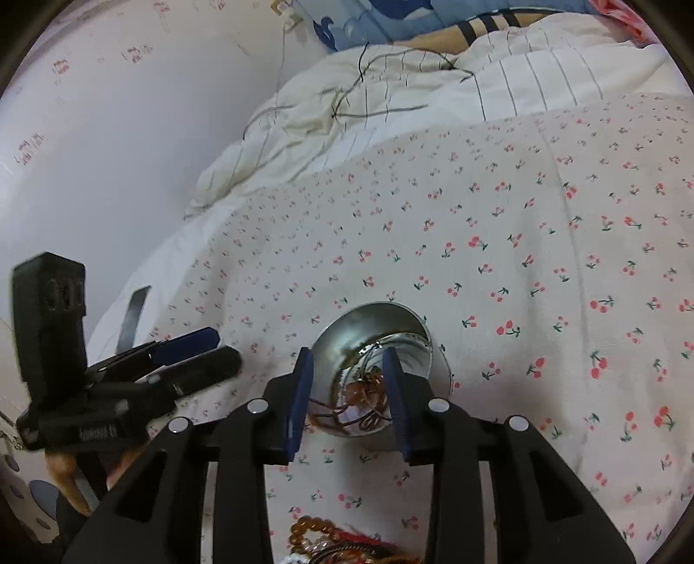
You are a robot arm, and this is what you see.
What's the 3D distance the jewelry at pixel (360, 399) to the spot at (448, 139)? Answer: ~14.1 inches
I'm wondering how far the spot at (441, 140) is from the spot at (509, 201). Answer: ~7.1 inches
Where in the image do you see the tin, and how far from the camera (in inches)? Answer: (374, 368), 7.7 inches
